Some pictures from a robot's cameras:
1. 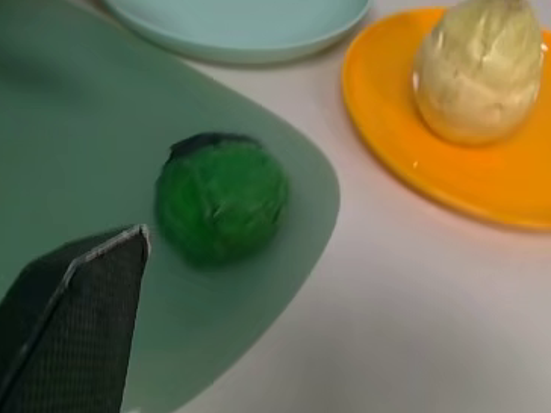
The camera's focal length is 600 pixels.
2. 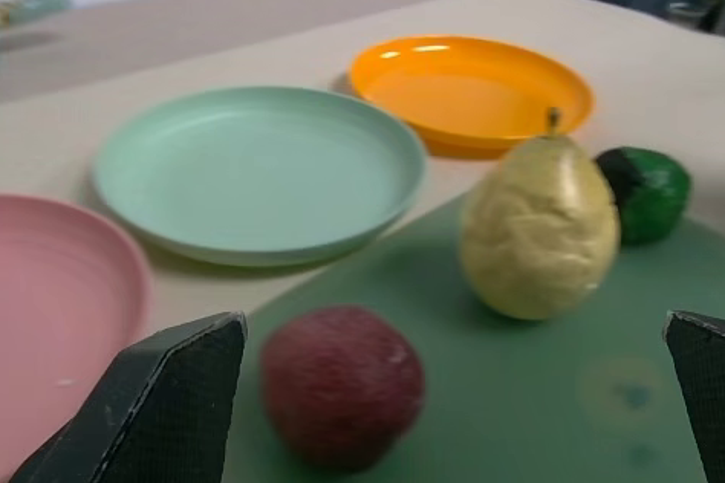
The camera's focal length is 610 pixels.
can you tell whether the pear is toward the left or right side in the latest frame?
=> right
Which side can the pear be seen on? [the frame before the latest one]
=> right
